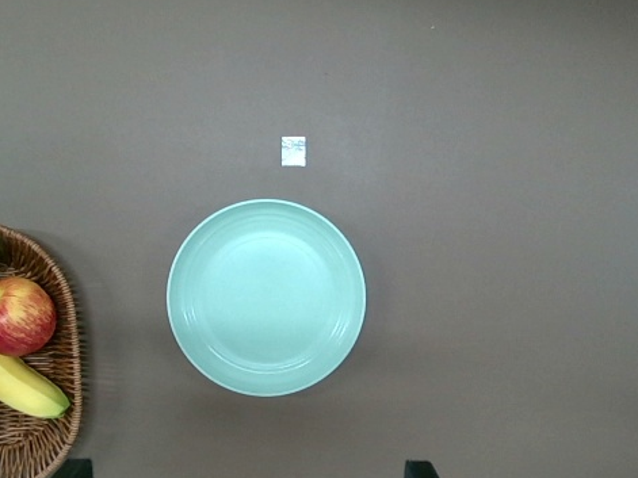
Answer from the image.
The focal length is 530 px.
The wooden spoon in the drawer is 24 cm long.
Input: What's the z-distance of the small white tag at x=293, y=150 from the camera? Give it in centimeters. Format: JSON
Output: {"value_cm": 54.2}
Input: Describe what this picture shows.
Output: Seen from above, a round turquoise plate sits on a plain grey surface near a small shiny square, with part of a wicker basket of fruit at the left edge.
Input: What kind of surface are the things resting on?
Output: A plain grey surface
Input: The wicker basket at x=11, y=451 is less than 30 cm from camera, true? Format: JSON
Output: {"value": false}
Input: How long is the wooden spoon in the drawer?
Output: The wooden spoon is 24 cm long.
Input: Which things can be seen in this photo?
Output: A plate, a basket holding an apple and a banana, a small shiny square, and two dark gripper tips are in view.
